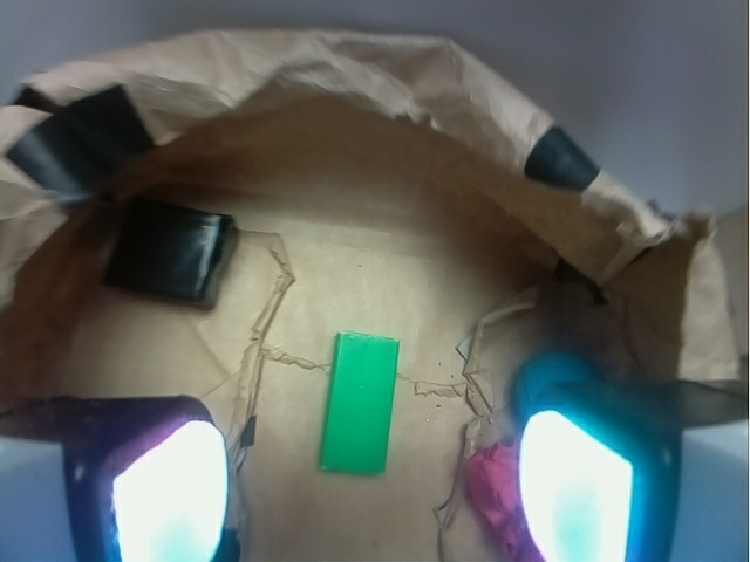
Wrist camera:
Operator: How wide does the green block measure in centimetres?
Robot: 3.1 centimetres
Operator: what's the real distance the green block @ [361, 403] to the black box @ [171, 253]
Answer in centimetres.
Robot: 11.2 centimetres
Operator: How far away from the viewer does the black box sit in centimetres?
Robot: 17.7 centimetres
